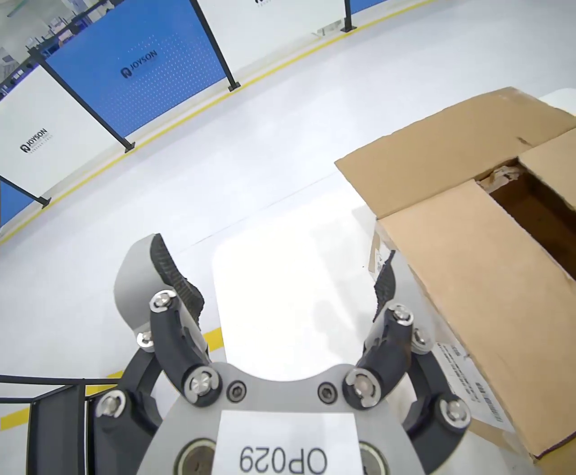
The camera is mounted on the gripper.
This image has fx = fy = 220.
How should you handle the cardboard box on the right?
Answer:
Grip it gently but firmly by its sturdy sides rather than the loose flaps, so the cardboard isn't crushed or torn.
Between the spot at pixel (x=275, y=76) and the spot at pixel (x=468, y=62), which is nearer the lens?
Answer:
the spot at pixel (x=468, y=62)
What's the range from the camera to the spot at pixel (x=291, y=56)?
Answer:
7.5 ft
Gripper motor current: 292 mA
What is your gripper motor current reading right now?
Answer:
The gripper motor current is 292 mA.
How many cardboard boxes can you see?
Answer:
There is one cardboard box.
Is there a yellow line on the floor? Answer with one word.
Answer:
Yes
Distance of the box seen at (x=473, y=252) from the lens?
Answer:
0.6 ft
